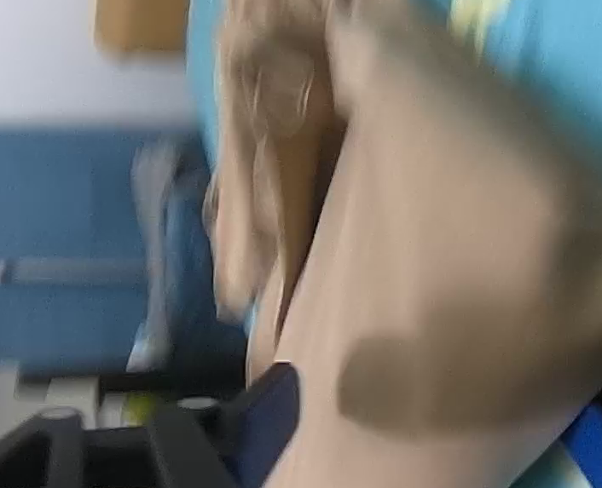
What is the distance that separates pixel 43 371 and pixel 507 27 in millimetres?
859

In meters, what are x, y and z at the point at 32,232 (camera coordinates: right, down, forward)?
(-0.645, -0.022, 1.420)

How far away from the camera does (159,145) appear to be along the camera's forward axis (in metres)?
1.28

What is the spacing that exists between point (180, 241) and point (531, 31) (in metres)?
0.97

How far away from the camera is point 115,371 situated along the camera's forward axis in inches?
35.01

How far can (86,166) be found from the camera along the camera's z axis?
1370 millimetres

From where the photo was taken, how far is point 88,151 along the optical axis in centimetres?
135.5

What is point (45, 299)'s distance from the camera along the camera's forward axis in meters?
1.51

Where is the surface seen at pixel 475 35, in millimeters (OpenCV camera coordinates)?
(53, -65, 184)

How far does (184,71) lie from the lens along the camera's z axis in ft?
4.37

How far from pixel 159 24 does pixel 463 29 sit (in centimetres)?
103.1

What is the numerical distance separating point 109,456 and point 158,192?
1.10 metres

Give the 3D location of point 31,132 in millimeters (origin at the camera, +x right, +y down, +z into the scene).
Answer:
(-612, -239, 1315)

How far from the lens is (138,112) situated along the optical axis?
4.519 feet

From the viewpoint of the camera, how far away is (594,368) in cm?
10.8

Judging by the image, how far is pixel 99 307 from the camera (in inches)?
60.84
